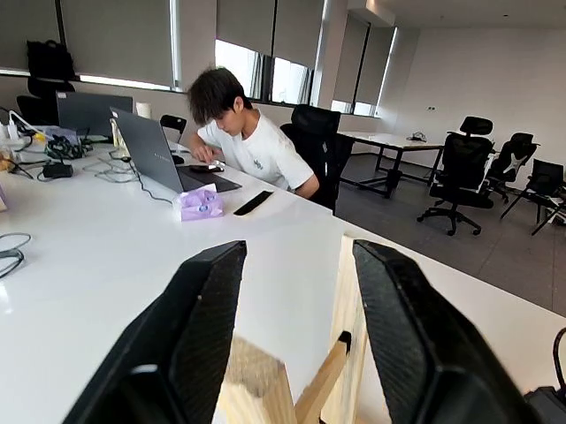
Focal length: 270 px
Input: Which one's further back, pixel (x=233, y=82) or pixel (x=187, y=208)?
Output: Pixel (x=233, y=82)
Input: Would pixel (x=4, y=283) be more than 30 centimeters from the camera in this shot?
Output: Yes
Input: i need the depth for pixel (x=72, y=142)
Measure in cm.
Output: 112.7 centimeters
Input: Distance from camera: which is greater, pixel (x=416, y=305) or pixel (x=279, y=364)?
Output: Pixel (x=279, y=364)
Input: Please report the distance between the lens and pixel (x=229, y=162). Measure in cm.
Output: 127.1 centimeters
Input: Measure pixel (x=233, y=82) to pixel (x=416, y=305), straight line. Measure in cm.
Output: 115.4 centimeters
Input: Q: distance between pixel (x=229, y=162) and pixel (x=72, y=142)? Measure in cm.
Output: 64.2 centimeters
